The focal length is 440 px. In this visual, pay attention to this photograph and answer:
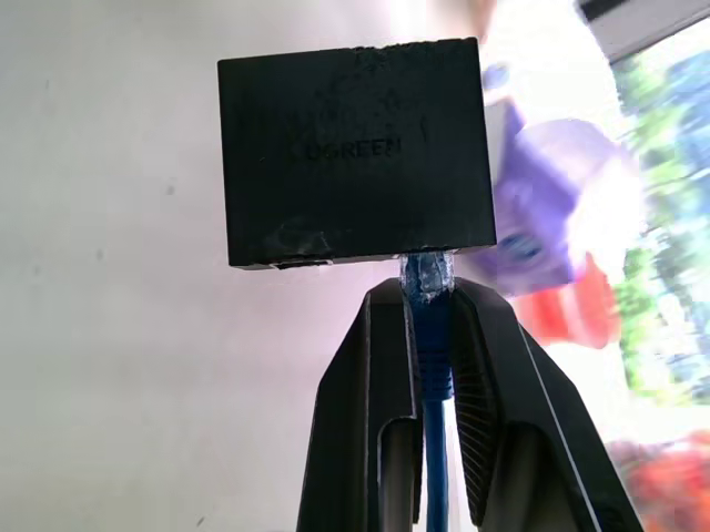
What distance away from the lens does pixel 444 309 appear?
90 millimetres

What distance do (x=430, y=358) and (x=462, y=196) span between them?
0.109ft

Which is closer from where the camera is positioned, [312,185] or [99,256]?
[312,185]

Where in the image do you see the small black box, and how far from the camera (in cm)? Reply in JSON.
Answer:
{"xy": [355, 150], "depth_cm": 8.5}

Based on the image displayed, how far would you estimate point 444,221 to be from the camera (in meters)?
0.083

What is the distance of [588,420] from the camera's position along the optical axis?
0.200 ft

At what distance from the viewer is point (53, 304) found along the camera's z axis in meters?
0.135

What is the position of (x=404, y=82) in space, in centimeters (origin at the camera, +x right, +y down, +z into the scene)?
(1.1, -3.6, 8.6)

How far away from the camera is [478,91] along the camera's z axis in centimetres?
8.6

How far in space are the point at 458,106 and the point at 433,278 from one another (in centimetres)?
3.4

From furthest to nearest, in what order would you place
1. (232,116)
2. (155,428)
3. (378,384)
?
1. (155,428)
2. (232,116)
3. (378,384)

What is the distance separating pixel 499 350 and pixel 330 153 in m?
0.047

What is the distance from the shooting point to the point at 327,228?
82mm

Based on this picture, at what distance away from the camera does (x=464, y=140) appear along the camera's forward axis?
0.085 metres

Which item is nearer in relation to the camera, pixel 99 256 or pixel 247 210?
pixel 247 210

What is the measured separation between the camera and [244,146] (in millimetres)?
83

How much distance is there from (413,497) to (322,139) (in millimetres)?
64

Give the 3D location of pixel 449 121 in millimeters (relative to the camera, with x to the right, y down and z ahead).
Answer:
(20, -28, 85)
